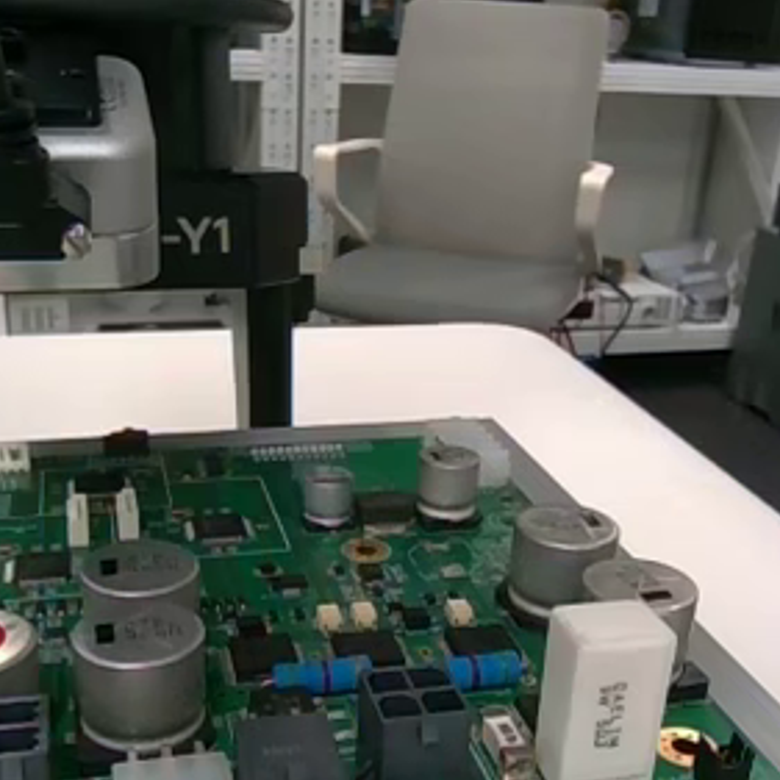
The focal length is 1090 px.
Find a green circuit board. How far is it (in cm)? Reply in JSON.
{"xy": [367, 589], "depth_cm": 19.7}
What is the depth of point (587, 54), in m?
2.04
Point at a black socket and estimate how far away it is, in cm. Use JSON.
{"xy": [298, 750], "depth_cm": 13.5}
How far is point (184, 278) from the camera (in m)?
0.24
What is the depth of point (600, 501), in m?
0.60
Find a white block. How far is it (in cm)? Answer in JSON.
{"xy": [609, 687], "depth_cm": 13.9}
